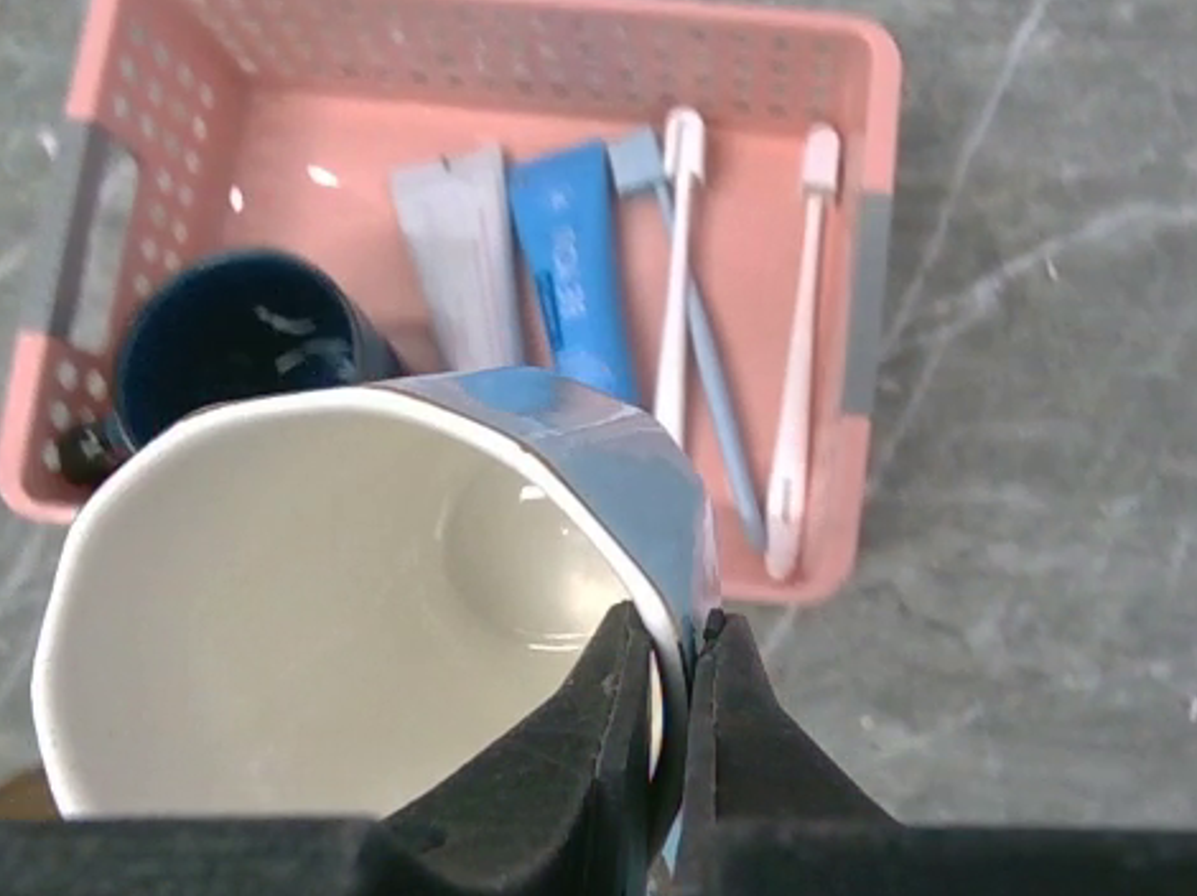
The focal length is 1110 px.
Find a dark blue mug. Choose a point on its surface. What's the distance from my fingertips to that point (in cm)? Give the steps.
Where the fingertips would meet: at (680, 627), depth ≈ 14.9 cm
Dark blue mug: at (248, 329), depth ≈ 41.6 cm
Ahead = object depth − fingertip depth = 41.6 − 14.9 = 26.7 cm
Right of the fingertips ≈ -17.3 cm
Down from the fingertips ≈ -7.9 cm
Distance = √(ahead² + right² + down²) = √(26.7² + (-17.3)² + (-7.9)²) = 32.8 cm
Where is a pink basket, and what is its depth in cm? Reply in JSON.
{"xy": [278, 80], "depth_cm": 47.2}
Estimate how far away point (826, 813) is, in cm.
8.0
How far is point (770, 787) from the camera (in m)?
0.085
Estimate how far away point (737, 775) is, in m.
0.087
